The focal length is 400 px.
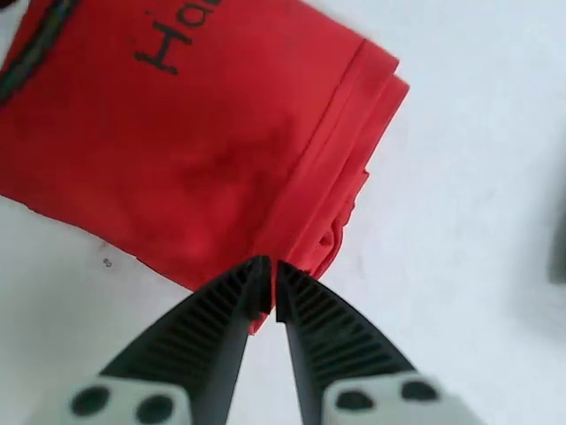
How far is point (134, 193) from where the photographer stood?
0.167m

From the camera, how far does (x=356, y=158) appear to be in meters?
0.164

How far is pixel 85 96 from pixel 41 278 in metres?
0.096

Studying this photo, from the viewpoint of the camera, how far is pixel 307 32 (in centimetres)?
16.2

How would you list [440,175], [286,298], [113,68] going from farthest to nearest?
[440,175]
[113,68]
[286,298]

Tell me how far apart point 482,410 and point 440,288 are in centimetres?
7.0

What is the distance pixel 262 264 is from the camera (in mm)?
130

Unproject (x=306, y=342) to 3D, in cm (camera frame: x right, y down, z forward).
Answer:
(0.3, 3.0, 9.4)

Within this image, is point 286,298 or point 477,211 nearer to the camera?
point 286,298

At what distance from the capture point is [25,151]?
0.556 feet

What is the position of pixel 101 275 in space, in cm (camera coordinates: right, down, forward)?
(-9.5, 3.1, 19.9)

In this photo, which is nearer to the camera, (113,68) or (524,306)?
(113,68)

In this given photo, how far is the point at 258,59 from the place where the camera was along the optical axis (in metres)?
0.159

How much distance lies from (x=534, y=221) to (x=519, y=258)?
20 millimetres

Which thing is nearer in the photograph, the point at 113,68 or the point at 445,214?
the point at 113,68

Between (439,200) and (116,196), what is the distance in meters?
0.148

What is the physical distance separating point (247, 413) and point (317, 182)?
0.129 m

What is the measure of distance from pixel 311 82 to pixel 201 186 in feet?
0.203

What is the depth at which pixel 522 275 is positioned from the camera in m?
0.199

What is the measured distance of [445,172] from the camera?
0.193 m

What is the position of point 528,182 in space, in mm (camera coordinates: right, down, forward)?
(114, -15, 194)

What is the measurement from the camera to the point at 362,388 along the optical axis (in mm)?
75

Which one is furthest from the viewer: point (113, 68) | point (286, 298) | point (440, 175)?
point (440, 175)
